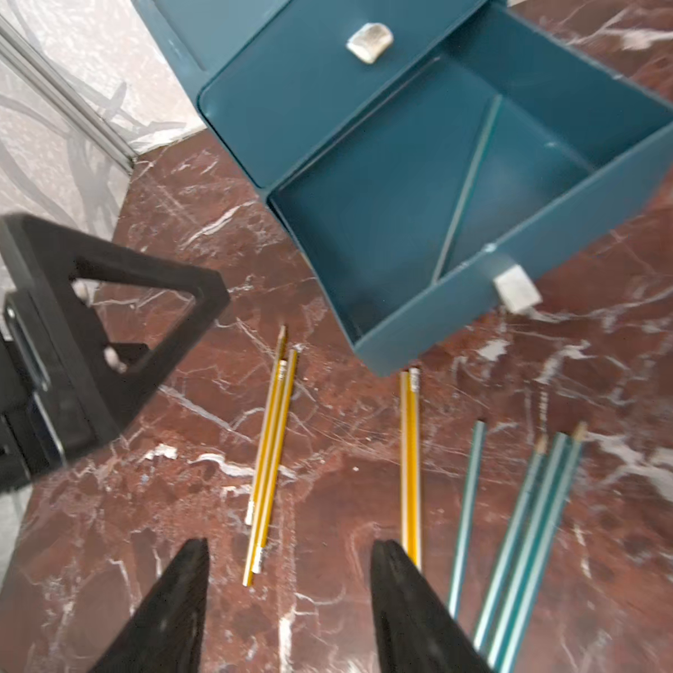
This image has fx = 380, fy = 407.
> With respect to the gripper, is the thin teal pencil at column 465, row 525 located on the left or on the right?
right
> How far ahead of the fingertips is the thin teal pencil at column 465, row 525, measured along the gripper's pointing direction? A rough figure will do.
121 mm
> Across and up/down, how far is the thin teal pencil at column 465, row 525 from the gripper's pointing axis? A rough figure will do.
123 mm right and 140 mm down
